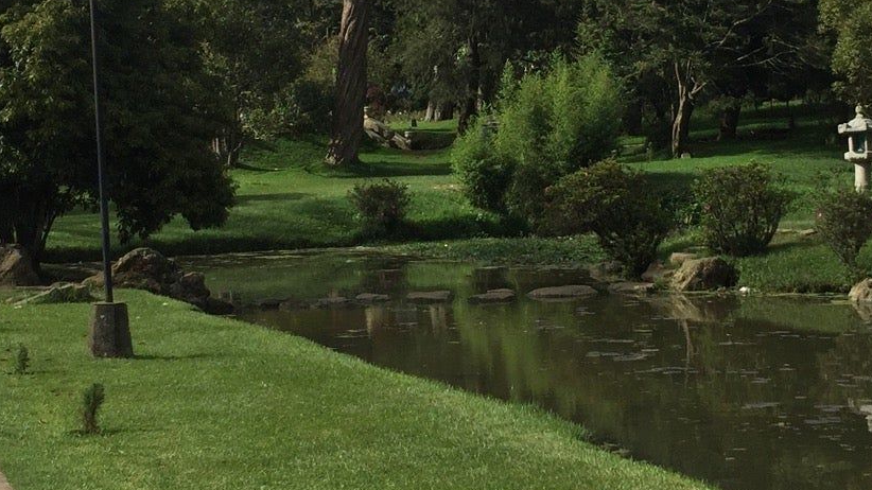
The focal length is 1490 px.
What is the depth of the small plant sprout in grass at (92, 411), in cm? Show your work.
Edge pixels: (96, 382), (86, 434)
True size ≈ 35.4 cm
Size in the image = sqrt((96 - 86)^2 + (434 - 382)^2) = 53 px
Depth = focal length * true size / size in the image = 1490 * 35.4 / 53 = 995.2 cm
